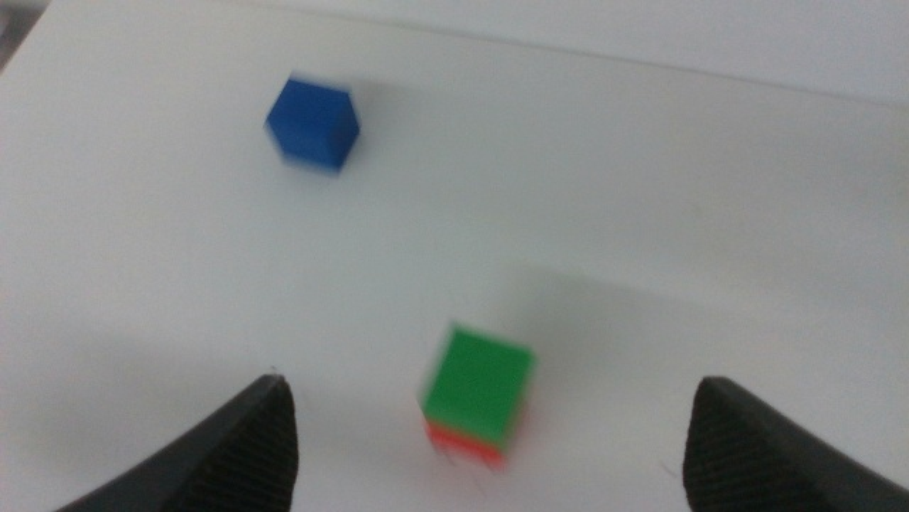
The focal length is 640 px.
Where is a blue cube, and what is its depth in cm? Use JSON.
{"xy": [314, 125], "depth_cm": 47.4}
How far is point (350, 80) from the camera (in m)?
0.555
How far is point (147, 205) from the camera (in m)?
0.509
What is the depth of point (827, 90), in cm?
53.9
